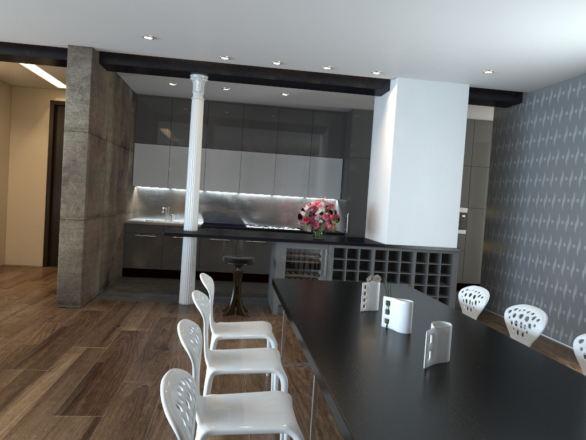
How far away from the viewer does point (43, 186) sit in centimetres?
856

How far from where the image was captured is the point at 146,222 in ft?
26.7

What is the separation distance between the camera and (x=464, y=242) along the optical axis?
883cm

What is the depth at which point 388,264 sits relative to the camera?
264 inches

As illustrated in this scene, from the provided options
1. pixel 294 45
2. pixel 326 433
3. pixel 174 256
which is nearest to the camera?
pixel 326 433

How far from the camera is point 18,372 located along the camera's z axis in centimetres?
379

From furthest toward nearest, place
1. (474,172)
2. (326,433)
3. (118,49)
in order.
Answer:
(474,172)
(118,49)
(326,433)

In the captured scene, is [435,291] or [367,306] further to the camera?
[435,291]

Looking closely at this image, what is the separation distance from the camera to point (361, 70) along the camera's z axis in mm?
6037

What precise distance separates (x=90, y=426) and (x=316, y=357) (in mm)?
1639

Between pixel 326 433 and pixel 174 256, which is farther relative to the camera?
pixel 174 256

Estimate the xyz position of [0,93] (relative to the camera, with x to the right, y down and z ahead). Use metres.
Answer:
(-4.63, -2.00, 8.03)

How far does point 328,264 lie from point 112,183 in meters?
3.27

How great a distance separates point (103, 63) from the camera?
6094 millimetres

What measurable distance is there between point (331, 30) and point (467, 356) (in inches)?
131

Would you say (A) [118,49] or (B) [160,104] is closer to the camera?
(A) [118,49]

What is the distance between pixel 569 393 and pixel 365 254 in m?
4.66

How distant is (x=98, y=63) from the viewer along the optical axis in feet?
19.9

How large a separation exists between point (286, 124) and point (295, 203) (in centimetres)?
142

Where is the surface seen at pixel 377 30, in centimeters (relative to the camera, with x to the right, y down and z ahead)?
(76, -172, 459)

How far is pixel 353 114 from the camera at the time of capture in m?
8.48

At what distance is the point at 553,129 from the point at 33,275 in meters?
7.52

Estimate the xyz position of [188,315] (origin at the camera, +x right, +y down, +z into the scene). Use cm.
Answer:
(-121, 111, 587)
